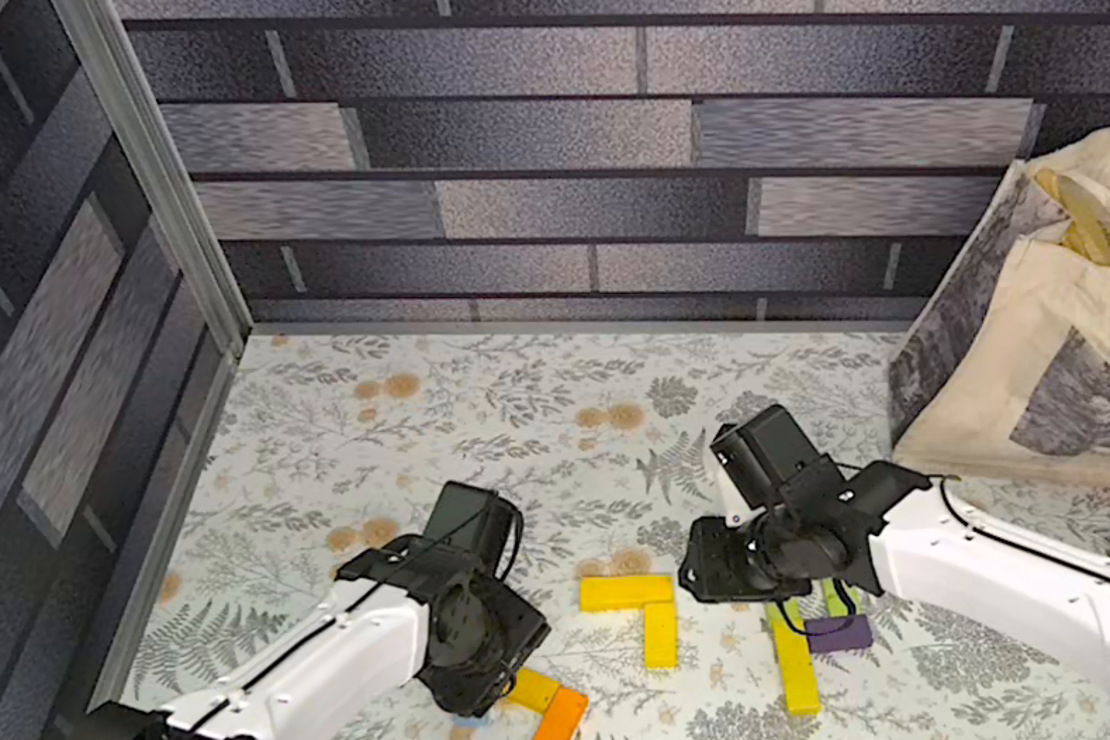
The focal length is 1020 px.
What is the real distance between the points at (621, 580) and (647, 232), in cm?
40.8
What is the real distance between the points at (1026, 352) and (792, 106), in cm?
34.7
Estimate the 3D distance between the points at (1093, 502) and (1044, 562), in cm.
56.1
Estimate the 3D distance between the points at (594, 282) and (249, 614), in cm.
53.4
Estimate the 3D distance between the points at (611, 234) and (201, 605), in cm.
58.4
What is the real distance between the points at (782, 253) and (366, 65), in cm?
49.8
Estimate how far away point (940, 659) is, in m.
0.963
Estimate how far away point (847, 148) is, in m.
1.094
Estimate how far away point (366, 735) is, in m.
0.917
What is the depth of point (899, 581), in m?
0.642
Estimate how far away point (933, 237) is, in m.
1.156
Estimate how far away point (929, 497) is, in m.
0.652
